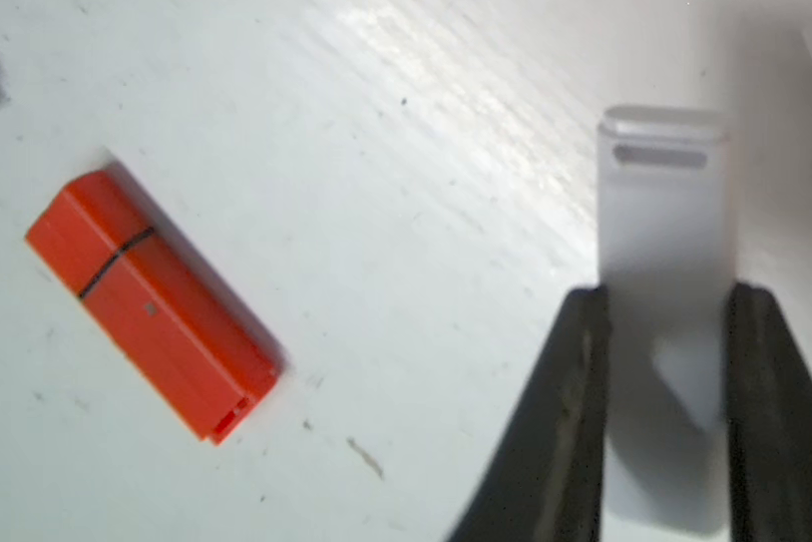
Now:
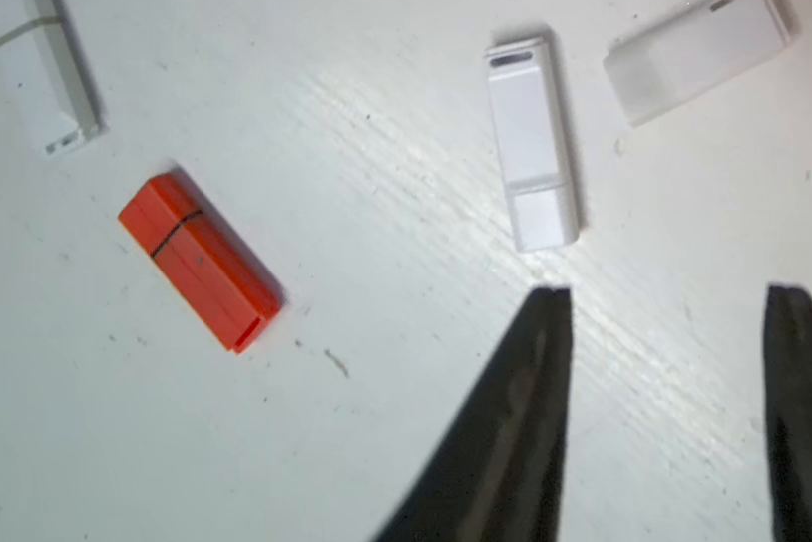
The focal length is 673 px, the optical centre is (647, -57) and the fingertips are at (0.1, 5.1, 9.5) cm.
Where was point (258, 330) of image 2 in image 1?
[247, 409]
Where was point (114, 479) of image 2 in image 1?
out of view
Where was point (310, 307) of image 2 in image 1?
[323, 377]
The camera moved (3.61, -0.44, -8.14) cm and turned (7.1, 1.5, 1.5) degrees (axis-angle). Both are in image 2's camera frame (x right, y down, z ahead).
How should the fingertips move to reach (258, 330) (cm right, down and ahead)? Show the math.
Same point in image 1: (247, 409)
Lens distortion: small
Without the rotation = (247, 409) rotated by (-7.1, -1.5, -1.5) degrees = (194, 567)
Disparity in y = 567 - 330 = 237 px
Pixels from centre = 567 - (-57) = 624 px
Depth = (focal length · move down - pixels from centre · move ahead) / disparity = (673 · (-0.44) - 624 · (-8.14)) / 237 = (-296.12 - (-5079.36)) / 237 = 4783.24 / 237 = 20.2 cm
Right of the camera ≈ -11.7 cm
Down from the camera ≈ 10.9 cm
From the fingertips = (right, down, depth) - fingertips = (-11.7, 10.9, 20.2) - (0.1, 5.1, 9.5) = (-11.8, 5.8, 10.7) cm
Between the fingers? no
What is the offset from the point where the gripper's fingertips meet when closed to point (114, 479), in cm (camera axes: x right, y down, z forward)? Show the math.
Same point in image 1: out of view, so can't triangulate
Depth ≈ 20.7 cm
Right of the camera ≈ -16.5 cm
Down from the camera ≈ 15.4 cm
From the fingertips = (right, down, depth) - fingertips = (-16.5, 15.4, 20.7) - (0.1, 5.1, 9.5) = (-16.6, 10.3, 11.2) cm
Between the fingers? no
